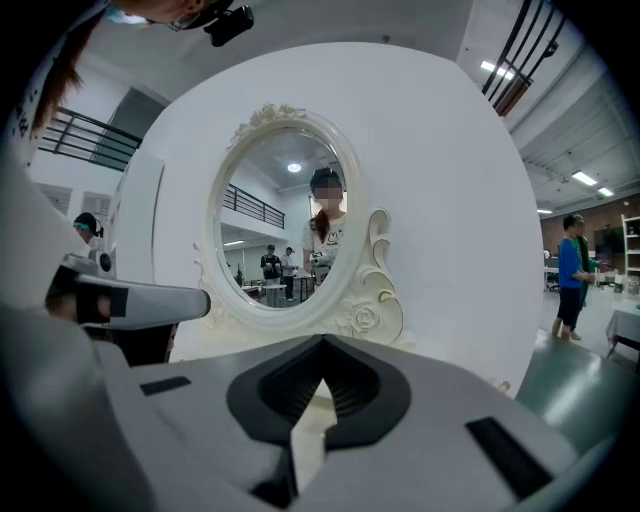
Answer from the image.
Say the depth of point (210, 313). Tell me briefly. -> Approximately 0.427 m.
Would you say point (219, 306) is behind point (435, 237), depth-wise, from the camera's view? -> Yes.
If I'm looking through this camera, how far away is point (375, 198)? Answer in a sentence. -> It's roughly 0.310 m from the lens.
Is point (457, 288) farther from the camera than point (265, 179)? -> No.
What is the true 3D distance from point (219, 306) to point (375, 198)? Answer in a sentence. -> It comes to 0.546 m.
